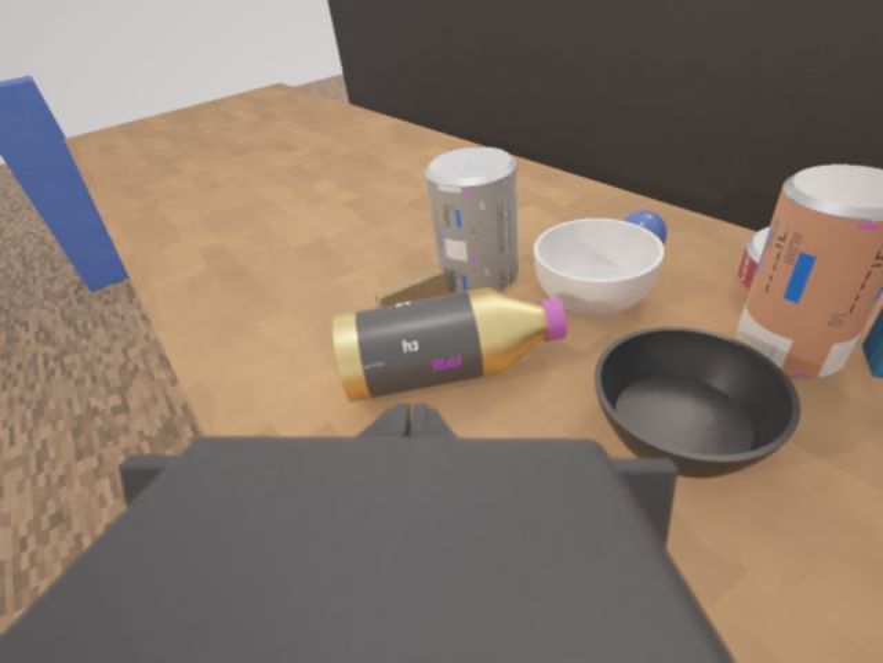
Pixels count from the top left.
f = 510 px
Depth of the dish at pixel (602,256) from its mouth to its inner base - 4 cm
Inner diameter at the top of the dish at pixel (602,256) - 9 cm
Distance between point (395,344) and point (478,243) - 13 cm
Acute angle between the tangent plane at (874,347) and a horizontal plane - 90 deg
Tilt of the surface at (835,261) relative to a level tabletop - 90 deg
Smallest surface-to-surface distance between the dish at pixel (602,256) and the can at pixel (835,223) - 6 cm
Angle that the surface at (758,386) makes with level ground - 68 deg
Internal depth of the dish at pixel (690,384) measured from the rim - 3 cm
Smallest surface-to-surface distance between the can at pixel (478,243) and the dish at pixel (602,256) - 2 cm
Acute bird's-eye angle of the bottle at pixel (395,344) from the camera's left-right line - 9 deg
